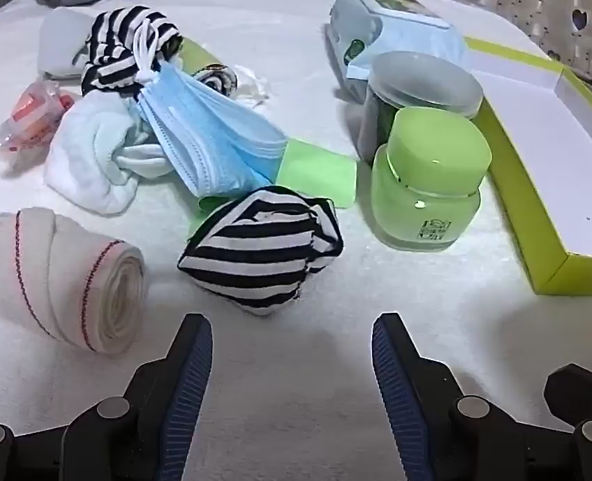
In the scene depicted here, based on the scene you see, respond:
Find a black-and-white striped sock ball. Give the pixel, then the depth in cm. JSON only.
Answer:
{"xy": [264, 253], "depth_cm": 17.0}

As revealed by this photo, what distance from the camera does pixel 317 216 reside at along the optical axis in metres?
0.184

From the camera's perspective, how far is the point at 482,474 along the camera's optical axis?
60 mm

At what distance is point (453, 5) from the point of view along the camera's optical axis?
56.1cm

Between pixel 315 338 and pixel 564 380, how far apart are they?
10.1 cm

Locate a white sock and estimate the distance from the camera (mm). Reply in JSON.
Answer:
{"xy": [91, 154], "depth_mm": 191}

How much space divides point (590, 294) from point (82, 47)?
0.388 metres

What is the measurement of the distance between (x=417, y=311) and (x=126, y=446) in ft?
0.492

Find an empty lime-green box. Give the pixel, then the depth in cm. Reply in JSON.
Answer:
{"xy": [589, 188], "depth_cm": 27.6}

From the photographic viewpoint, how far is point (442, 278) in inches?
8.17

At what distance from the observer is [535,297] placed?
20.5cm

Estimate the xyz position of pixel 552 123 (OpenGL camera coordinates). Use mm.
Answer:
(239, 104, -338)

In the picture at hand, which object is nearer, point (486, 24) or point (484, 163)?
point (484, 163)

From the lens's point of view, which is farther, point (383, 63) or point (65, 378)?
point (383, 63)

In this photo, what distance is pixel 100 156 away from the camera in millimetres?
192

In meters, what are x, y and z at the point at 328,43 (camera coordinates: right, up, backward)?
(0.032, 0.190, -0.385)

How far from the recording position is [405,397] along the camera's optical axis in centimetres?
8.8

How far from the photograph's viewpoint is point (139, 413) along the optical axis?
8.0 cm

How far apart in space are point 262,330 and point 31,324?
0.311ft

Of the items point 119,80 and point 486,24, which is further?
point 486,24

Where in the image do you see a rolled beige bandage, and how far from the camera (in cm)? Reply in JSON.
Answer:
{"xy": [57, 281], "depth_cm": 13.4}
